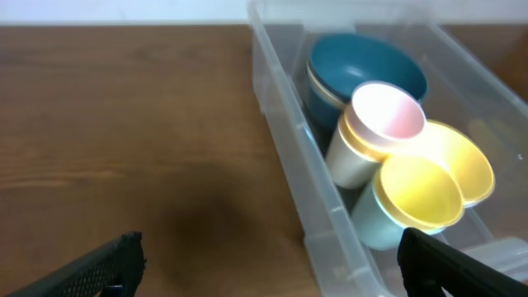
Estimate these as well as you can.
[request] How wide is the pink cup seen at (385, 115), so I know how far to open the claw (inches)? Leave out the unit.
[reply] 2.8
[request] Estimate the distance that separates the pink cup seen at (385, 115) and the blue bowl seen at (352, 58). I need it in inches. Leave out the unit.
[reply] 7.3
